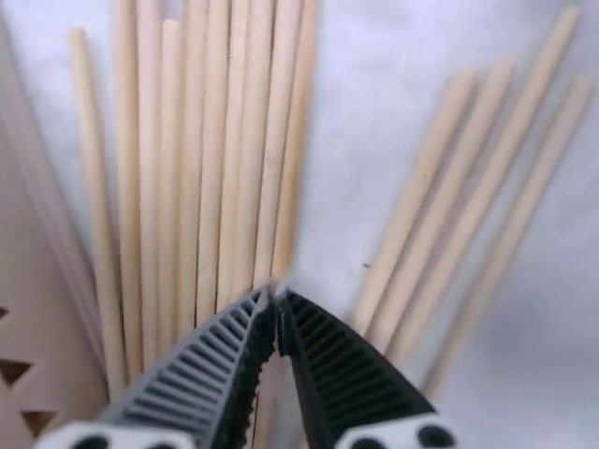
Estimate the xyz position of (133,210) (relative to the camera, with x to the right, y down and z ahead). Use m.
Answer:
(-0.044, -0.003, 0.118)

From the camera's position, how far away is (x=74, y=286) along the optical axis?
0.409ft

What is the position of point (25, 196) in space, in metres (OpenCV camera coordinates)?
(-0.069, -0.006, 0.112)

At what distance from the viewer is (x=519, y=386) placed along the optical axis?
134 mm

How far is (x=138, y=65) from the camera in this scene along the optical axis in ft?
0.35

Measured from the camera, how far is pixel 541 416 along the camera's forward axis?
5.47 inches

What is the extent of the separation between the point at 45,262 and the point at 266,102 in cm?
7.3

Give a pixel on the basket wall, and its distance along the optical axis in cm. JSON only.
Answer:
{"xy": [37, 319], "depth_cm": 11.0}

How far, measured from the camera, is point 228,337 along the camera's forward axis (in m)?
0.11

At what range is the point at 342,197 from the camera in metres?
0.12

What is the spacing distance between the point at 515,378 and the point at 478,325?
0.02 meters

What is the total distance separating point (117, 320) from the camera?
0.427ft

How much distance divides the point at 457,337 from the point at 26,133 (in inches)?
5.27

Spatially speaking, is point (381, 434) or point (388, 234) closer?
point (381, 434)

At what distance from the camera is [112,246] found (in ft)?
0.41

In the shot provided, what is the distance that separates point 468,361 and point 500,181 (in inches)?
2.27

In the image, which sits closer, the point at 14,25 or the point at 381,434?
the point at 381,434
